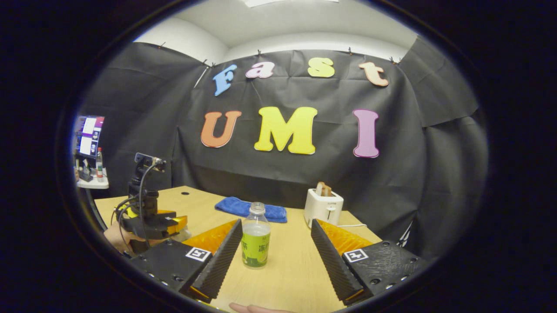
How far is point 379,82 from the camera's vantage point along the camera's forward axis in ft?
1.97

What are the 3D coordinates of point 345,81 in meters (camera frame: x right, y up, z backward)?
(0.431, 0.579, -0.701)

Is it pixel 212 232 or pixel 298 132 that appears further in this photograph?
pixel 298 132

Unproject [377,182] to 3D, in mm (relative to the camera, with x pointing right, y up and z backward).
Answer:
(513, -132, -591)

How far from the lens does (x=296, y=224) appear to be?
55.4 centimetres

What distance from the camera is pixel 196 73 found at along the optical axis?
109.8 cm

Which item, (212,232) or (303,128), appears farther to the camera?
(303,128)

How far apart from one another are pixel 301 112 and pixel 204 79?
125.8 cm

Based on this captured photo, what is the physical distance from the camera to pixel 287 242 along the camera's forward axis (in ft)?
1.29

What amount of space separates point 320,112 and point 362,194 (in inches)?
22.27

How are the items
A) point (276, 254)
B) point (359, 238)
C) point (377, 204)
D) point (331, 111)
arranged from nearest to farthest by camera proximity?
point (359, 238)
point (276, 254)
point (377, 204)
point (331, 111)

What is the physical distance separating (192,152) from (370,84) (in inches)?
56.83

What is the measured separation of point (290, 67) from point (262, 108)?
459 mm

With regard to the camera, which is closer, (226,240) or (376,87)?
(226,240)

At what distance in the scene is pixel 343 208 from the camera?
2.214 ft

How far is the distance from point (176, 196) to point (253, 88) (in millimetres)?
1002

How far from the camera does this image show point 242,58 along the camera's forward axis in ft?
3.35

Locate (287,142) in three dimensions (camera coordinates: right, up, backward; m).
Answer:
(0.046, 0.113, -0.781)

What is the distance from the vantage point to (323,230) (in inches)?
4.34

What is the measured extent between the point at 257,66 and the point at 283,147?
888mm

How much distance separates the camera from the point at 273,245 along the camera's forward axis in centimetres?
37.0

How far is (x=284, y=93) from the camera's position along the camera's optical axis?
32.55 inches

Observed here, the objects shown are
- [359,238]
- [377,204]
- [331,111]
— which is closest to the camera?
[359,238]
